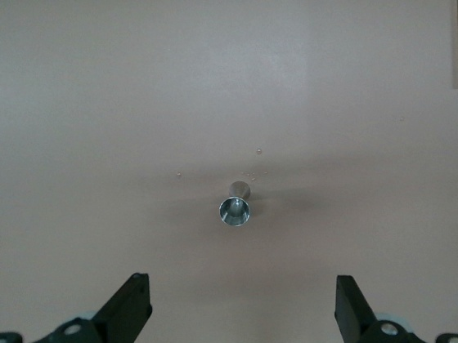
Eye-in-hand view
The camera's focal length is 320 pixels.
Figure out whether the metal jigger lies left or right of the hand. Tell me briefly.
From the hand's current position, the metal jigger is to the left.
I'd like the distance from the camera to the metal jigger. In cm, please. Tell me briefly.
In camera coordinates, the metal jigger has a depth of 58.4 centimeters.
